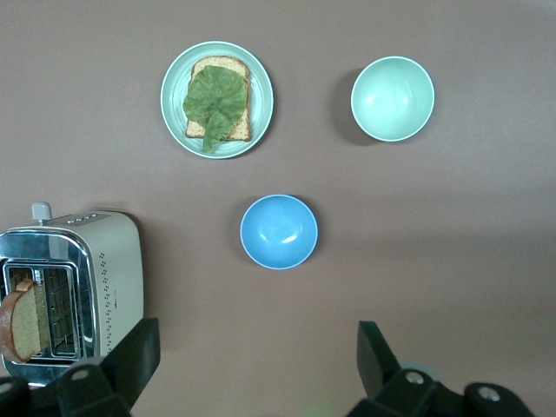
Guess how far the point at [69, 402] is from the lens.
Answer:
0.090 m
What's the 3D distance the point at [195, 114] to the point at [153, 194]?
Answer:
0.175 m
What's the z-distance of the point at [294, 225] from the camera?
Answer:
0.633 m
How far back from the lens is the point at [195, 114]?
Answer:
0.587 m
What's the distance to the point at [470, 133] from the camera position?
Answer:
0.601 m
